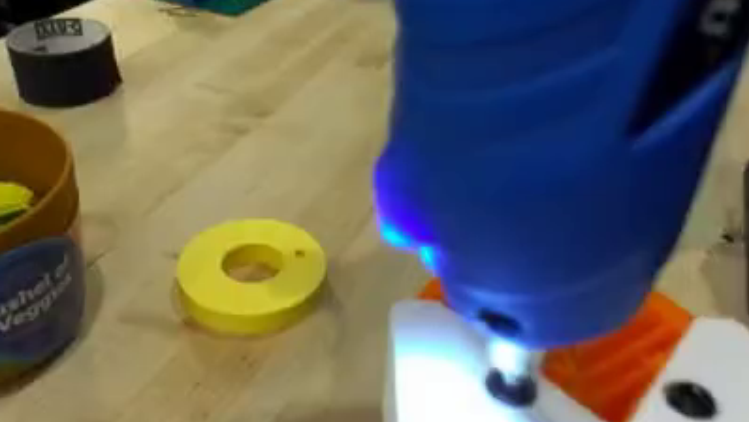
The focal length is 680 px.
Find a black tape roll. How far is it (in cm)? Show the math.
Location: (61, 48)
Edge pixels: (16, 72), (114, 51)
Size in the image = √((114 - 16)² + (72 - 51)²) = 100 px
Real size ≈ 8.0 cm
Depth = focal length · real size / size in the image = 680 · 8.0 / 100 = 54.4 cm
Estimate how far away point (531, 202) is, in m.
0.11
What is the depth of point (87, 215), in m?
0.47
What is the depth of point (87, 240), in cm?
44.5
